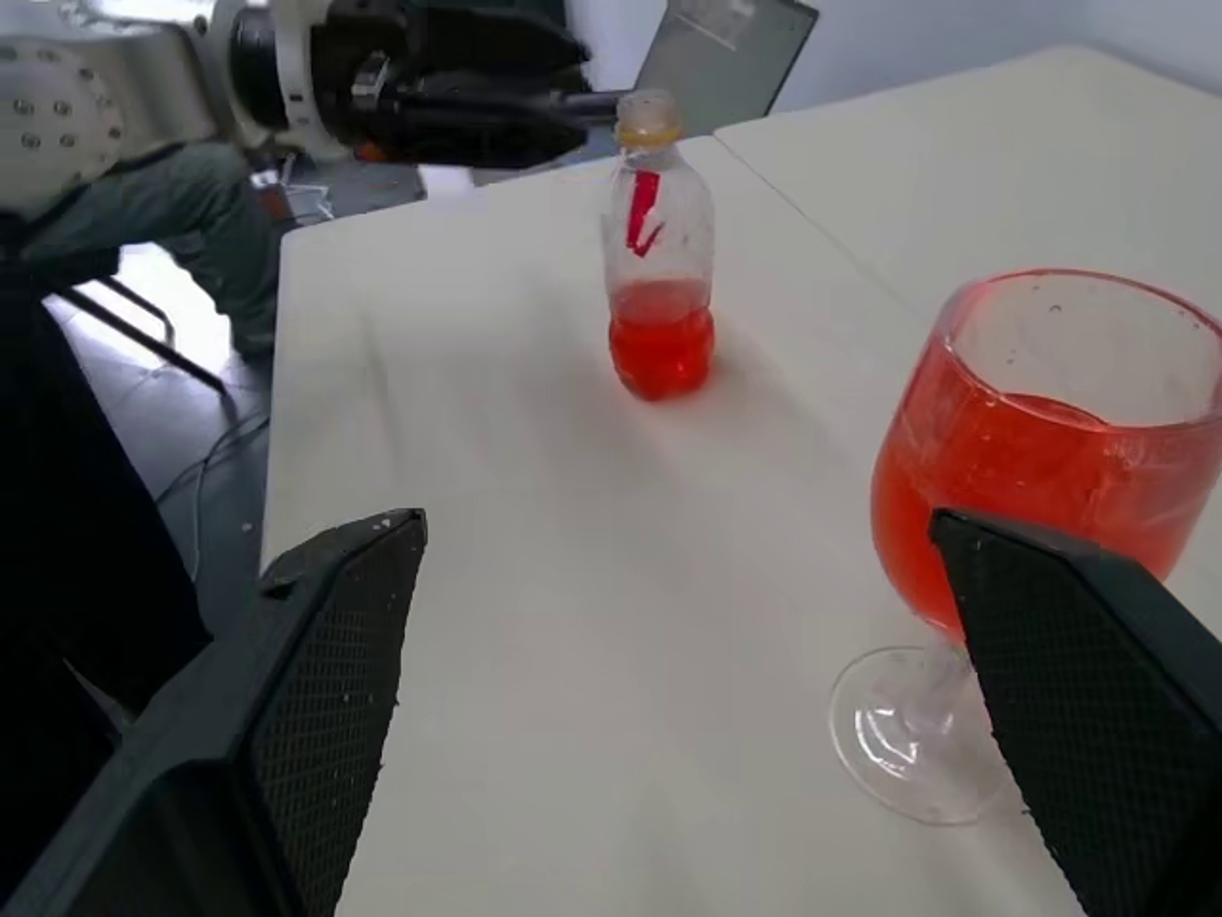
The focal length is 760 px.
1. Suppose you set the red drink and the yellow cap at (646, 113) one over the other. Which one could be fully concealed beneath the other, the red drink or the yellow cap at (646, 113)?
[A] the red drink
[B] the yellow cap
[B]
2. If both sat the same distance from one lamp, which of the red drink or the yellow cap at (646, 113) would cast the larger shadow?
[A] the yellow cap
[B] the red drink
[B]
